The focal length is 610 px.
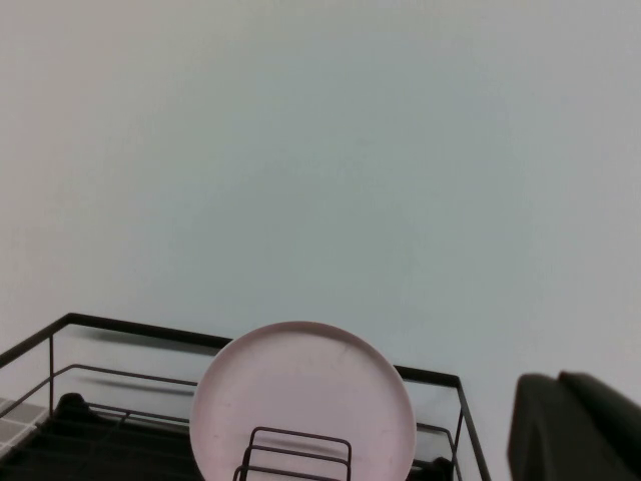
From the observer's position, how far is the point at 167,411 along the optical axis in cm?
60.6

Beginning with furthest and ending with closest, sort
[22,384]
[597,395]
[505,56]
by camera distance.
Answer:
[22,384] → [505,56] → [597,395]

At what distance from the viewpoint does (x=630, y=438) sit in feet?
0.302

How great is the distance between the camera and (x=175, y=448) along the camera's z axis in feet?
1.806

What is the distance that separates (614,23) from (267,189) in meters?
0.317

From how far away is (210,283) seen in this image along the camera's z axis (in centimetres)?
60.2

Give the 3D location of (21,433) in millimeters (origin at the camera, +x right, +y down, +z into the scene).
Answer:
(-259, 157, 535)

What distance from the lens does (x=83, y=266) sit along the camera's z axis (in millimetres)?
617

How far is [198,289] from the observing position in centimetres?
60.6

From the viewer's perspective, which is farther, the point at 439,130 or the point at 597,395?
the point at 439,130

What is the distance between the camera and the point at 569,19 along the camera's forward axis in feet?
1.600

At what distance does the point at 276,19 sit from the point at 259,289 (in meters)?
0.247

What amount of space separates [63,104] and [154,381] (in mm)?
289

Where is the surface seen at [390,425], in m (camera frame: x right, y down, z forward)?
(0.058, 0.140, 0.498)

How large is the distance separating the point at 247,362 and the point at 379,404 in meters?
0.114

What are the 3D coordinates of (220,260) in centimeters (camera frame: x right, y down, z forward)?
(-9.5, 0.6, 59.3)

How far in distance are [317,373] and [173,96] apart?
27.9cm

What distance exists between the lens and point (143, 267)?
1.994 ft

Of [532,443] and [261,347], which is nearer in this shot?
[532,443]

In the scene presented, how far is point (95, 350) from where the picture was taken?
2.102ft

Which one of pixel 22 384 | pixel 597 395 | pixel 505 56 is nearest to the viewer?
pixel 597 395

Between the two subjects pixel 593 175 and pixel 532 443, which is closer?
pixel 532 443
